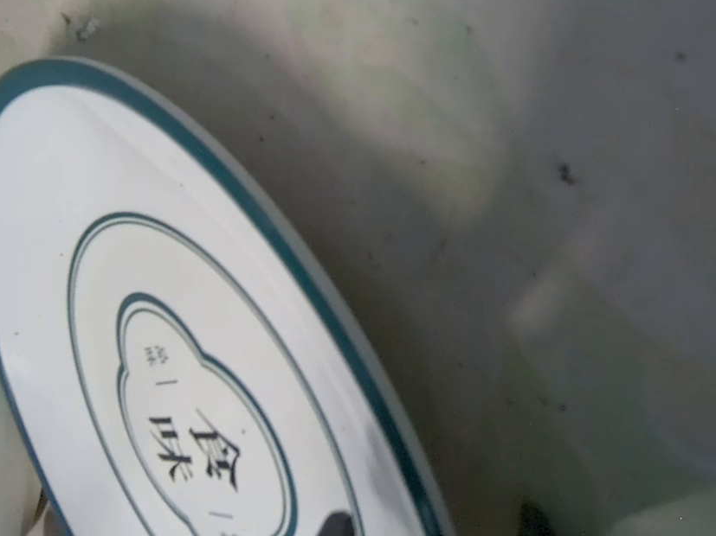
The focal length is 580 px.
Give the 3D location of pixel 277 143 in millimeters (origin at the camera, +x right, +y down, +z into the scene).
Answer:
(-14, -22, 108)

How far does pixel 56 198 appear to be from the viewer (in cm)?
14.7

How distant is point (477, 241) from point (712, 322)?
3.2 centimetres

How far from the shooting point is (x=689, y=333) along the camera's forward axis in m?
0.066

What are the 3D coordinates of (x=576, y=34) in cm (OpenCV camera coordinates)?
(2.6, -2.6, 6.3)

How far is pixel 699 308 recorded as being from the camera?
0.211 feet

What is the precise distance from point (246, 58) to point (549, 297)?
0.067m

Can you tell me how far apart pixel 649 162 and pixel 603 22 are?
0.016m

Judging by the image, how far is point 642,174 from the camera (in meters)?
0.064

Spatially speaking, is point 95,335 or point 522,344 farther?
point 95,335

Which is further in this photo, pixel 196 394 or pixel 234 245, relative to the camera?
pixel 196 394

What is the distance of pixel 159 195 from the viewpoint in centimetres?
11.9

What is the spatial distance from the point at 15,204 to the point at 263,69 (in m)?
0.092

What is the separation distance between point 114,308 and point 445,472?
0.093 metres

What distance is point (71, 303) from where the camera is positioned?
0.552 ft

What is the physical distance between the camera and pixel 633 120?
0.062 metres

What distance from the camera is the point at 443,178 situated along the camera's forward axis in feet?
0.274

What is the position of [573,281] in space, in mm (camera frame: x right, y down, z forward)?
(29, 2, 75)

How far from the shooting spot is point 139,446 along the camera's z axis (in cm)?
17.7

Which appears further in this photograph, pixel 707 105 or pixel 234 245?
pixel 234 245

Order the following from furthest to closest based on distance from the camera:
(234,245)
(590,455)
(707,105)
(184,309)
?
(184,309)
(234,245)
(590,455)
(707,105)

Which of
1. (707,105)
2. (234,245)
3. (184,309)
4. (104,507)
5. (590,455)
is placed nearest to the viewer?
(707,105)
